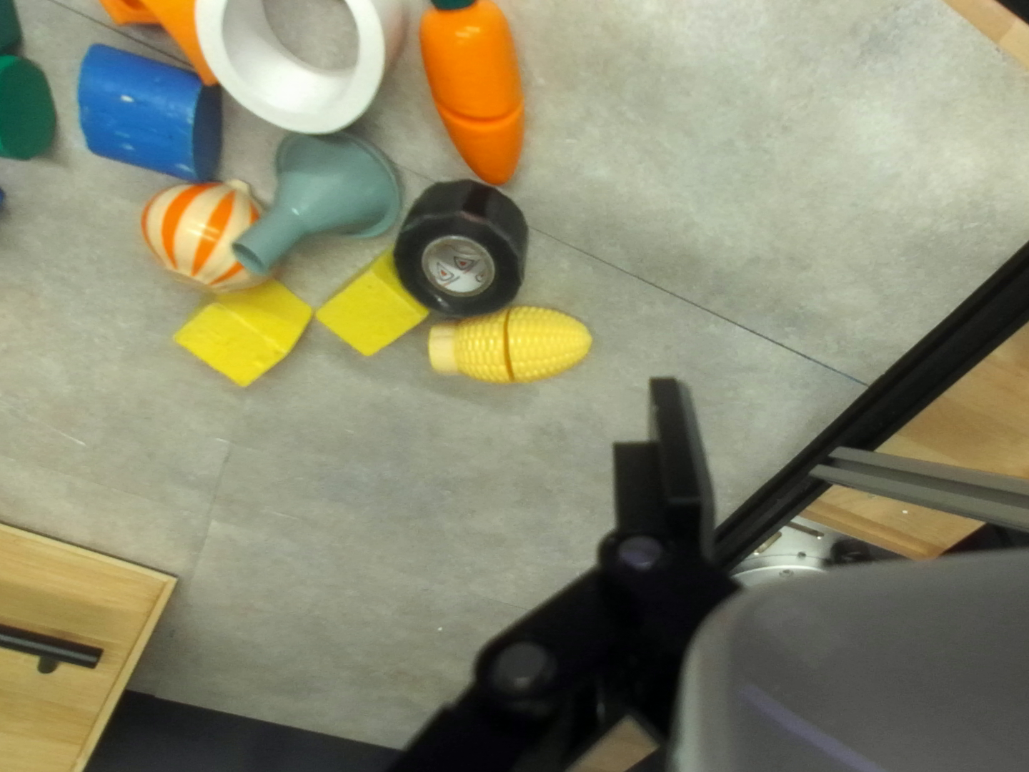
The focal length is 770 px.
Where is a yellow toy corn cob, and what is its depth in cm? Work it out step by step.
Location: (521, 344)
Edge pixels: (428, 348), (590, 341)
Size in pixels = √((590 − 428)² + (348 − 341)²) = 162 px
Real size ≈ 8.0 cm
Distance = focal length × real size / size in pixels = 770 × 8.0 / 162 = 38.0 cm
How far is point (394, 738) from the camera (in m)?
0.785
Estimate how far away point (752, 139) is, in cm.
32.6
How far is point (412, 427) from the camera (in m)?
0.458
